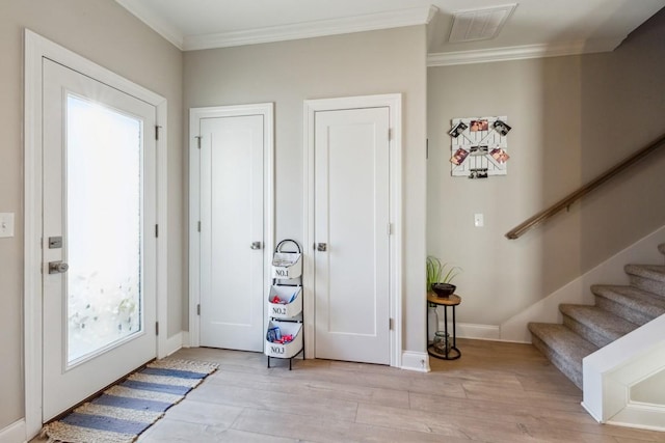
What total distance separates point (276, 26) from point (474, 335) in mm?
3405

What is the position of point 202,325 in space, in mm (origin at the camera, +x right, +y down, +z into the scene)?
(-1222, 974, 2840)

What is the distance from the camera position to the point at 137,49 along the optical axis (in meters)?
2.37

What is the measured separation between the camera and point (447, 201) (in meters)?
3.05

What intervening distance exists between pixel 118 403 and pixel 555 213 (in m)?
3.79

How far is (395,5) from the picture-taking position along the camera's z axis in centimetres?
232

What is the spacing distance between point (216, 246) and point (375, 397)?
6.00 feet

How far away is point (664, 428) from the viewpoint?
1.72 metres

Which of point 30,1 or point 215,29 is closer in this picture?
point 30,1

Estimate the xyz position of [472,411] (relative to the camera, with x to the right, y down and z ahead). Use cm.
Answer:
(88, 120, 191)

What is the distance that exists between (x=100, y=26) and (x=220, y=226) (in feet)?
5.43

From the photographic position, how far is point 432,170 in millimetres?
3068

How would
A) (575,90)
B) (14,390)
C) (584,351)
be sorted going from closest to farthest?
(14,390)
(584,351)
(575,90)

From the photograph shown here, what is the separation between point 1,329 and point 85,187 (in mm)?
906

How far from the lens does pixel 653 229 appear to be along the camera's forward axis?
108 inches

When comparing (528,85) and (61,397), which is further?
(528,85)

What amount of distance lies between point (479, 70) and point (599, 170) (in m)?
1.45

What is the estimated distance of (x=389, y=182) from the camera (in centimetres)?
248

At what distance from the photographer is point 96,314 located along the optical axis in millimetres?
2092

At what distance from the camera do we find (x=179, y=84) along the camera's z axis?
2812 mm

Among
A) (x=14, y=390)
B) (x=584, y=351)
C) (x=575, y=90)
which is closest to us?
(x=14, y=390)

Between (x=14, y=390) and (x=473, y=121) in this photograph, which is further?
(x=473, y=121)

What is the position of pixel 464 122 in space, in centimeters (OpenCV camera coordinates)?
(131, -97, 299)
